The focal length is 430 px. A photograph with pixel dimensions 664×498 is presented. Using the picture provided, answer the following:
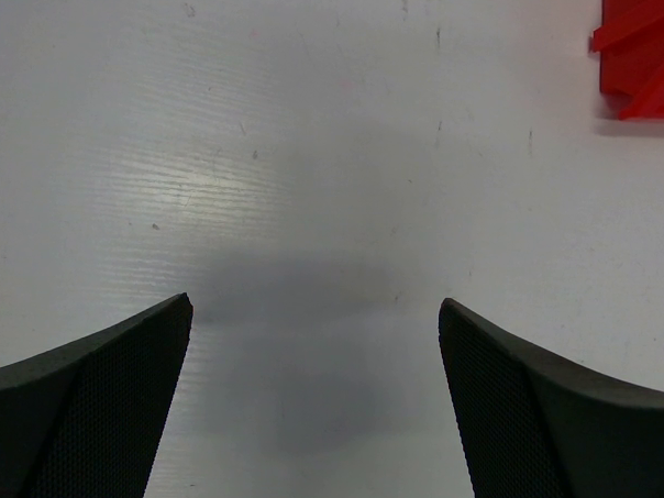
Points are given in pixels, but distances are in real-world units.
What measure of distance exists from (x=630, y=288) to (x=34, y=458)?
1.120 feet

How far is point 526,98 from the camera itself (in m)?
0.274

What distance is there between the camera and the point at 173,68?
22.6 centimetres

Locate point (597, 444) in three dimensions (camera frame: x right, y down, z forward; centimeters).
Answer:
(3.8, 2.8, 6.0)

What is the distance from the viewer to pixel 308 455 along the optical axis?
24.7 centimetres

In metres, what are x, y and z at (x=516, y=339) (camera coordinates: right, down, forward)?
(0.044, 0.021, 0.101)

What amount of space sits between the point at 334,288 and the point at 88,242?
0.133 meters

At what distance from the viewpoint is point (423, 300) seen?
0.855 ft

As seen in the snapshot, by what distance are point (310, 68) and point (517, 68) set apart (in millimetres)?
133

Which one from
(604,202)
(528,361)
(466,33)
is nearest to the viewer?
(528,361)

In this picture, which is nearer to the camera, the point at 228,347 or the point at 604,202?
the point at 228,347

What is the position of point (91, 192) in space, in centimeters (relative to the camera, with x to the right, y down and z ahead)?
(-12.3, -2.9, 21.8)

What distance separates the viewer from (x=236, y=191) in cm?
23.5

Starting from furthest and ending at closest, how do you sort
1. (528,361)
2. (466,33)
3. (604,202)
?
(604,202), (466,33), (528,361)

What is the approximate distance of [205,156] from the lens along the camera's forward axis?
0.757 feet

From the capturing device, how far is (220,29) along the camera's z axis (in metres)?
0.231

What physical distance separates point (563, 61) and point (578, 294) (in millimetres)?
153

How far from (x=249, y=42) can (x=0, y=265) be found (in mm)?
171

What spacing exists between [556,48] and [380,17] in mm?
120

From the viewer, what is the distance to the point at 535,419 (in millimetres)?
78

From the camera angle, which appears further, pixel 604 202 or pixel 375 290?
pixel 604 202

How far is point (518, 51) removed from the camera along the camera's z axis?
27.2 cm

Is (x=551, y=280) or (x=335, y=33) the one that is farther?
(x=551, y=280)
